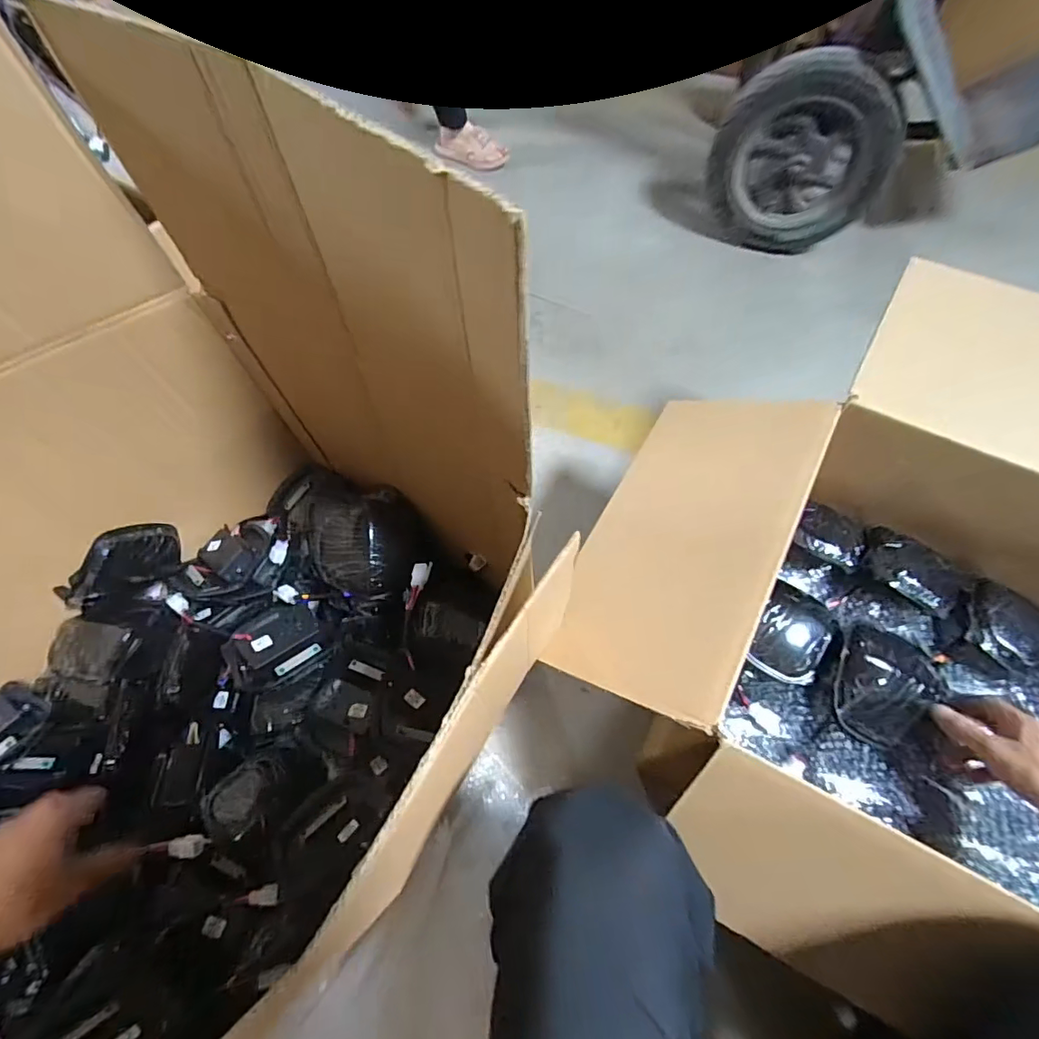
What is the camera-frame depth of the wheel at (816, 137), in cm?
117.0
